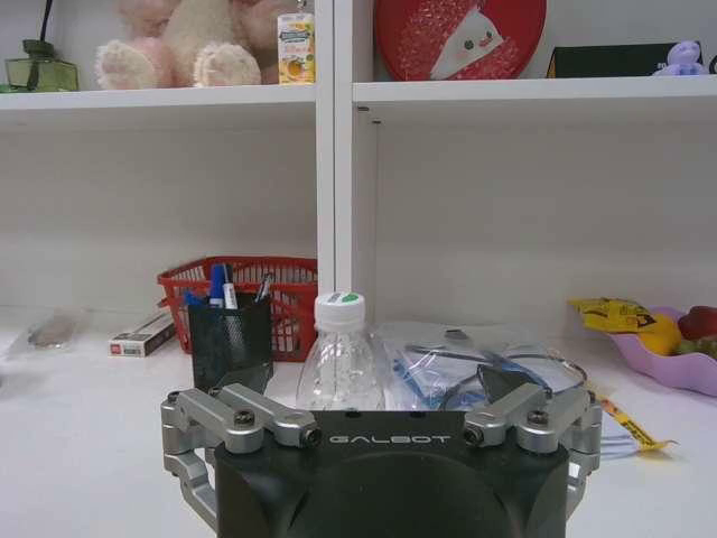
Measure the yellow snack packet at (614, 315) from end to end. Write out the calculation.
Real size ≈ 8.7 cm
Edges: (582, 315), (652, 315)
Size in the image = 652 − 582 = 70 px
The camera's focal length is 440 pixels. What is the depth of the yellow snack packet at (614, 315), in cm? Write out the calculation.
Depth = focal length × real size ÷ size in the image = 440 × 8.7 ÷ 70 = 54.7 cm
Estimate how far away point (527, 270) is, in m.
0.69
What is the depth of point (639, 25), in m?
0.59
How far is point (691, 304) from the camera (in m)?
0.66
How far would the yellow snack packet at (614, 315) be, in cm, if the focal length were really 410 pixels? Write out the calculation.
Depth = focal length × real size ÷ size in the image = 410 × 8.7 ÷ 70 = 51.0 cm
